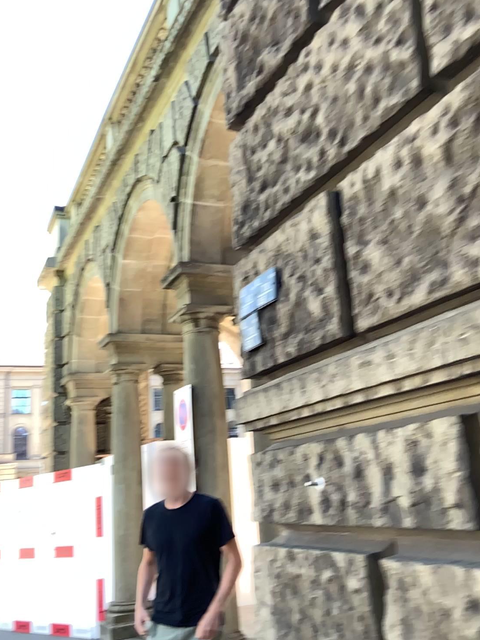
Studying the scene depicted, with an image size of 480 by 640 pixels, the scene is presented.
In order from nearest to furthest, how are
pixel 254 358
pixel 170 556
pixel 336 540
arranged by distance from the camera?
1. pixel 336 540
2. pixel 254 358
3. pixel 170 556

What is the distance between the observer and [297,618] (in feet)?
6.89

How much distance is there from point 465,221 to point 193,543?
103 inches

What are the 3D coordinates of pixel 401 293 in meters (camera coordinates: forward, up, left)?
(1.69, 0.07, -0.40)

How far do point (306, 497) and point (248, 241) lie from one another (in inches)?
38.7

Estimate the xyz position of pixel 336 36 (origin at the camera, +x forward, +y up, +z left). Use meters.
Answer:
(2.01, 0.83, -0.28)

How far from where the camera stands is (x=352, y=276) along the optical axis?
1.90 meters

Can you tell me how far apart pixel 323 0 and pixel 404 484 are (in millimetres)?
1441

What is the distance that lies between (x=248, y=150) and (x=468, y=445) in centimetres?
148

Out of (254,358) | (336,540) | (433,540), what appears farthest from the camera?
(254,358)

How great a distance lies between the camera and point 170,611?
366 centimetres

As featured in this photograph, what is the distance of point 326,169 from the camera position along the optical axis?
2.06 meters

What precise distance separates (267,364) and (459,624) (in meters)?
1.06

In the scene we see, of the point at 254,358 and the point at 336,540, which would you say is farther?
the point at 254,358

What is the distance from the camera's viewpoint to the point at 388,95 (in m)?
1.78

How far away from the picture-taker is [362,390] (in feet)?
5.92

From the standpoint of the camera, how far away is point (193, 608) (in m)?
3.59

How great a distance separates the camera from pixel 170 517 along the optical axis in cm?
371

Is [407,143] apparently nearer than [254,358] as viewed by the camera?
Yes

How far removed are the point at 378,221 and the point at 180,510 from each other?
235 cm

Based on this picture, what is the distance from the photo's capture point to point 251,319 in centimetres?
242

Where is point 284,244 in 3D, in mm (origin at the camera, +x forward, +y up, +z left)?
(2287, 250, -146)

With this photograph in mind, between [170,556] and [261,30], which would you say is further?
[170,556]
